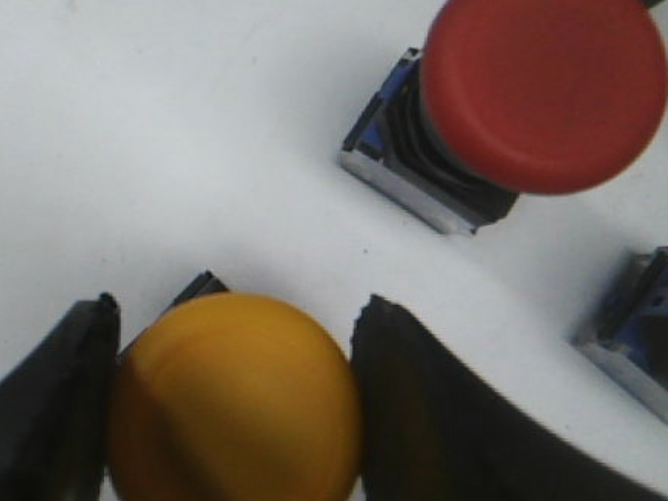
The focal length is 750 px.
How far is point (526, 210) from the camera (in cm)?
19.3
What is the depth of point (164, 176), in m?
0.188
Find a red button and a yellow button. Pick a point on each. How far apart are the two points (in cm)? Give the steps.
Red button: at (546, 74), depth ≈ 11.8 cm
Yellow button: at (235, 415), depth ≈ 9.9 cm
Difference in the image plane ≈ 6.8 cm
Depth difference = 11.8 - 9.9 = 1.9 cm
Total distance = √(difference in the image plane² + depth difference²) = √(6.8² + 1.9²) = 7.1 cm
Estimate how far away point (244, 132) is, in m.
0.191
